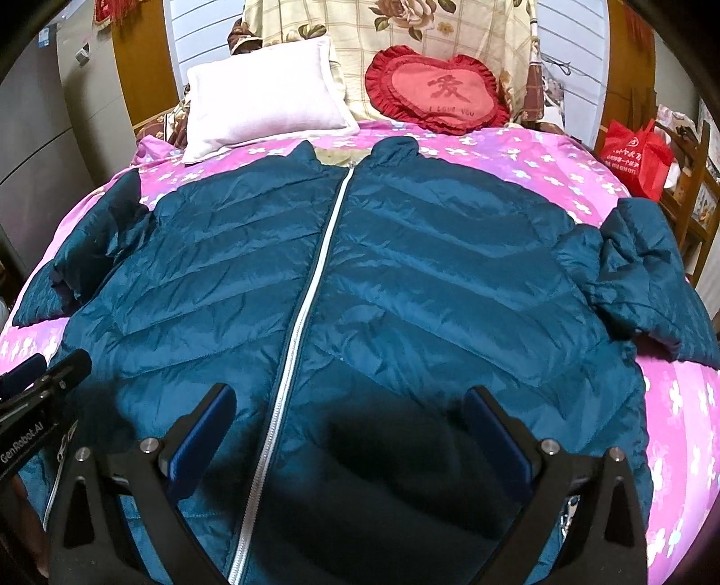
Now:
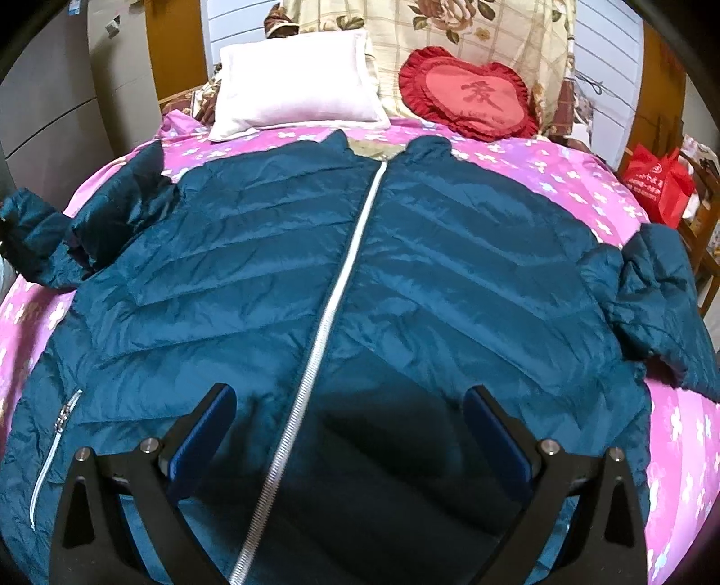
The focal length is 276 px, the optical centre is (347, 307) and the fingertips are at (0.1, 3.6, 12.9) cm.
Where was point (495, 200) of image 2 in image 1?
[463, 194]
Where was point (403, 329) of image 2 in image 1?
[371, 336]
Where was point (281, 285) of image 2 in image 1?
[252, 303]
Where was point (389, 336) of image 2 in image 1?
[357, 344]
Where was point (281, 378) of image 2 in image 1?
[255, 393]
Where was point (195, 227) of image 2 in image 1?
[172, 253]
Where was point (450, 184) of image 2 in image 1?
[416, 183]
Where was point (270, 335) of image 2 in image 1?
[243, 353]
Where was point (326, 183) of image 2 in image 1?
[292, 196]
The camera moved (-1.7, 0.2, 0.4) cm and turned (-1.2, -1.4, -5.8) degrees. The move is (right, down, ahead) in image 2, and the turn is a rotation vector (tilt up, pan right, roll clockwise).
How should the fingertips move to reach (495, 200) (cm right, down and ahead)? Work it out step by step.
Same point in image 1: (463, 194)
Lens distortion: too large to triangulate
Depth by eye ≈ 25.5 cm
Right of the camera ≈ 16.2 cm
Down from the camera ≈ -11.7 cm
From the fingertips = (right, down, depth) - fingertips = (16.2, -11.7, 25.5) - (0.1, 3.6, 12.9) = (16.1, -15.3, 12.6) cm
Would the fingertips close on that exact spot? no
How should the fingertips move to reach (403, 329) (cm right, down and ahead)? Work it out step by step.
Same point in image 1: (371, 336)
Lens distortion: small
Corrected for the turn = (371, 336) rotated by (1.2, 1.4, 5.8) degrees = (375, 333)
Shift in x = 375 - 403 = -28 px
Pixels from centre = 375 - 347 = 28 px
Depth = (focal length * move right - pixels from centre * move ahead) / shift = (276 * (-1.7) - 28 * 0.4) / (-28) = (-469.2 - 11.2) / (-28) = -480.4 / (-28) = 17.2 cm
Right of the camera = (x - centre x) * depth / focal length = (403 - 347) * 17.2 / 276 = 3.5 cm
Down from the camera = (y - centre y) * depth / focal length = (329 - 307) * 17.2 / 276 = 1.4 cm
From the fingertips = (right, down, depth) - fingertips = (3.5, 1.4, 17.2) - (0.1, 3.6, 12.9) = (3.4, -2.2, 4.3) cm
Would the fingertips close on that exact spot? no
